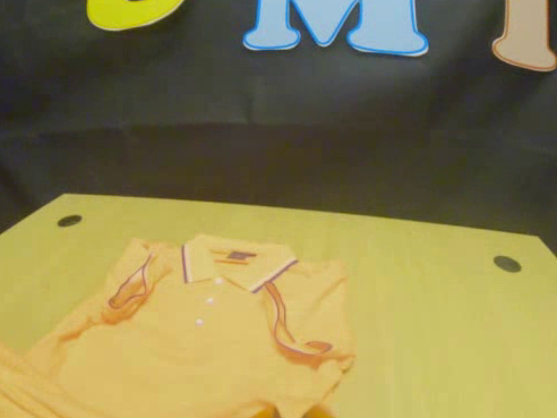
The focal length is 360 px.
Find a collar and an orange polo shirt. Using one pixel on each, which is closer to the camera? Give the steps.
Collar: pixel (217, 257), depth: about 52.2 cm
Orange polo shirt: pixel (207, 337), depth: about 38.4 cm
Compare the depths: 38.4 < 52.2
Answer: orange polo shirt
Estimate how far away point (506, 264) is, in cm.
52.9
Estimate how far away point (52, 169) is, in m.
0.761
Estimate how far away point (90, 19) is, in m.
0.547
